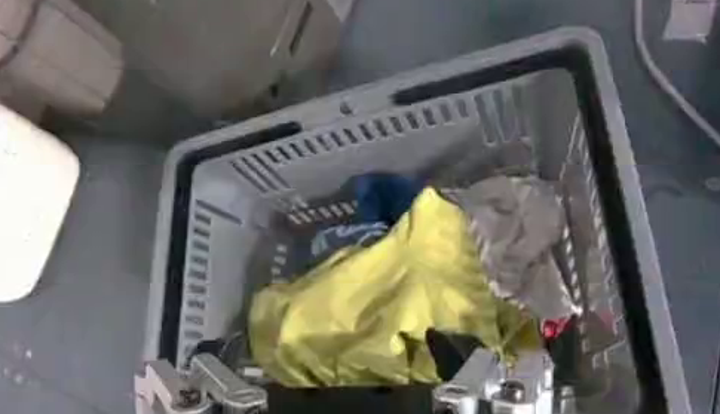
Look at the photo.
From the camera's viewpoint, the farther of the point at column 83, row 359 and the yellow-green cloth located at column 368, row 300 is the point at column 83, row 359.
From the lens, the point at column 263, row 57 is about 490 mm away.
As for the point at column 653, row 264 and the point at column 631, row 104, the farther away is the point at column 631, row 104.
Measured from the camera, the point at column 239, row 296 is 445 mm away.
